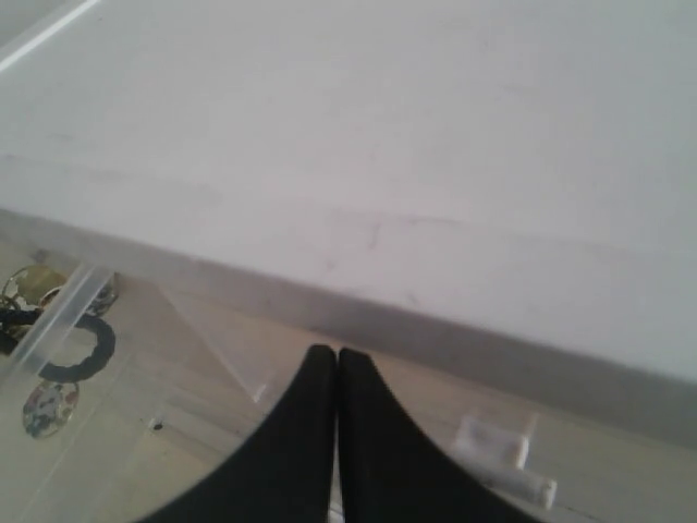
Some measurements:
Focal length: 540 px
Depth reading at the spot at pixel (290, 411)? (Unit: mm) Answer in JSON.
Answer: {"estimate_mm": 86}
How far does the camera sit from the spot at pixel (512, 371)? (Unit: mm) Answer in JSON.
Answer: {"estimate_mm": 85}
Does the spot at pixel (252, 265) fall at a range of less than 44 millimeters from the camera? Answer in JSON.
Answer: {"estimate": false}
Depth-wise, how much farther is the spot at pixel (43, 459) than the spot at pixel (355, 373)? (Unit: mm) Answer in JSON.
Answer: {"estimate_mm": 282}
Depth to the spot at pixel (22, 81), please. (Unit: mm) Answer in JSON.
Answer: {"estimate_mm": 237}
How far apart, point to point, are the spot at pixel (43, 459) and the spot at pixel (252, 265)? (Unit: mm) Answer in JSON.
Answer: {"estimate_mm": 372}
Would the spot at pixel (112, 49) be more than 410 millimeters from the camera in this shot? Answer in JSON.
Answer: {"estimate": false}
